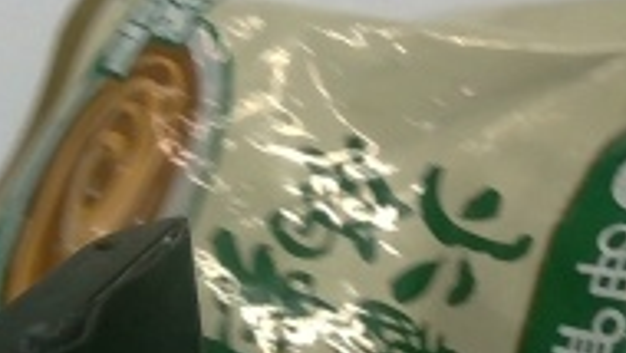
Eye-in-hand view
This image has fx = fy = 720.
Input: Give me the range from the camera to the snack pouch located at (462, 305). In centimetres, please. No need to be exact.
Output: That's 11 centimetres.
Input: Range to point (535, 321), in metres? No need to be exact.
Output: It's 0.10 metres away.
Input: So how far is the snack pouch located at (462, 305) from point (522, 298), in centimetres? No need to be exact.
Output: The distance is about 1 centimetre.
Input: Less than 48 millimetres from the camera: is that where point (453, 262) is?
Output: nope
